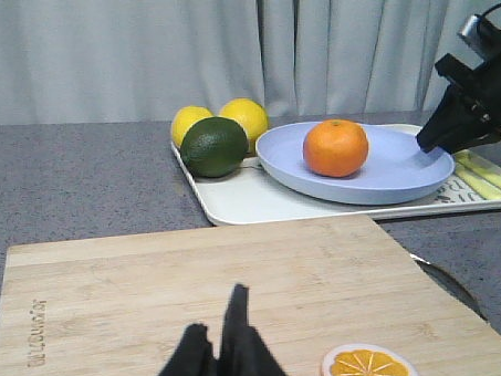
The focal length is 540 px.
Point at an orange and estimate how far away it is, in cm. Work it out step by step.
Location: (334, 148)
Endpoints: (303, 148), (367, 148)
Span in the image = 367 - 303 = 64 px
Real span ≈ 7.0 cm
Distance from the camera = focal length × real span / span in the image = 540 × 7.0 / 64 = 59.1 cm
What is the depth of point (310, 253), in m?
0.460
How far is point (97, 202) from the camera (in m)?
0.571
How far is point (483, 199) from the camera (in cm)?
59.9
